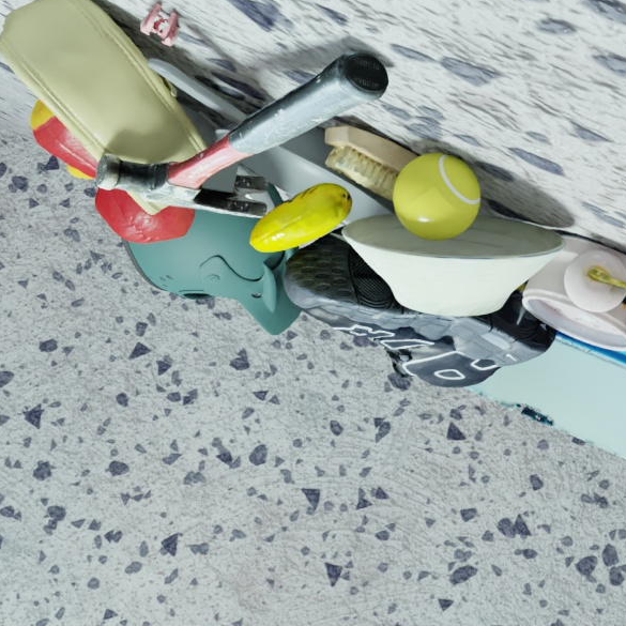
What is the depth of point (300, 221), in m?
0.80
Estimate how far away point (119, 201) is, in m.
1.05
